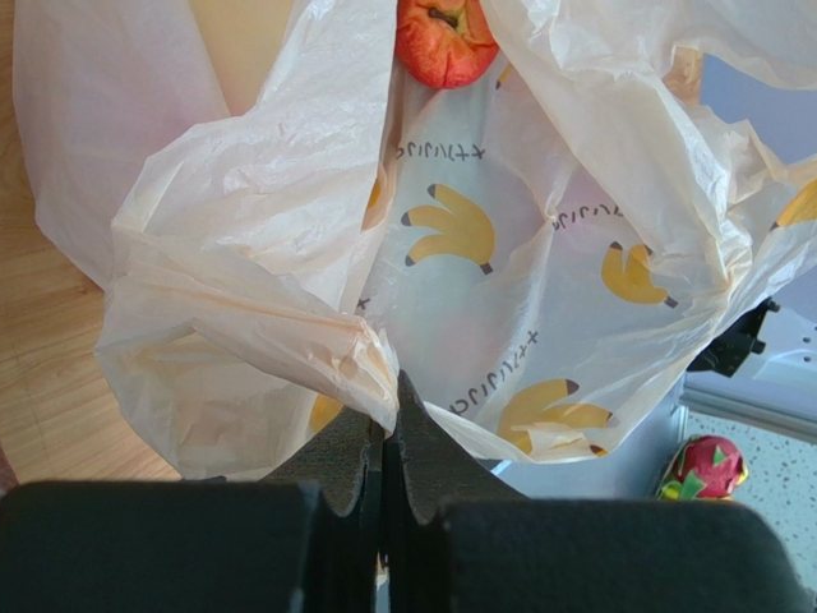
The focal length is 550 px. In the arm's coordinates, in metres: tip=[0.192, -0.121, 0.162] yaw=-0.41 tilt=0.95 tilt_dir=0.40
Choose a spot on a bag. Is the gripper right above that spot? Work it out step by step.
Bag: pixel (511, 235)
Where the gripper would land: (152, 289)
Gap right in the picture ≈ 0.147 m
Gap up in the picture ≈ 0.023 m
Picture right, in the arm's axes = (cos(yaw), sin(yaw)) = (cos(-0.41), sin(-0.41)) = (0.917, -0.399)
Picture up, in the arm's axes = (-sin(yaw), cos(yaw)) = (0.399, 0.917)
Move = gap right * picture right + gap up * picture up = 0.147 * (0.917, -0.399) + 0.023 * (0.399, 0.917) = (0.144, -0.038) m
New position = tip + move = (0.192, -0.121) + (0.144, -0.038) = (0.336, -0.159) m
Length of the move = sqrt(0.144^2 + (-0.038)^2) = 0.149 m
Lined up (within 0.02 m)? 0.149 >= 0.02, so no
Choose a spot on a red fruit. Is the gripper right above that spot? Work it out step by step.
Red fruit: pixel (446, 47)
Where the gripper would land: (152, 289)
Gap right in the picture ≈ 0.149 m
Gap up in the picture ≈ 0.121 m
Picture right, in the arm's axes = (cos(yaw), sin(yaw)) = (cos(-0.41), sin(-0.41)) = (0.917, -0.399)
Picture up, in the arm's axes = (-sin(yaw), cos(yaw)) = (0.399, 0.917)
Move = gap right * picture right + gap up * picture up = 0.149 * (0.917, -0.399) + 0.121 * (0.399, 0.917) = (0.185, 0.052) m
New position = tip + move = (0.192, -0.121) + (0.185, 0.052) = (0.377, -0.069) m
Length of the move = sqrt(0.185^2 + 0.052^2) = 0.192 m
Lined up (within 0.02 m)? 0.192 >= 0.02, so no
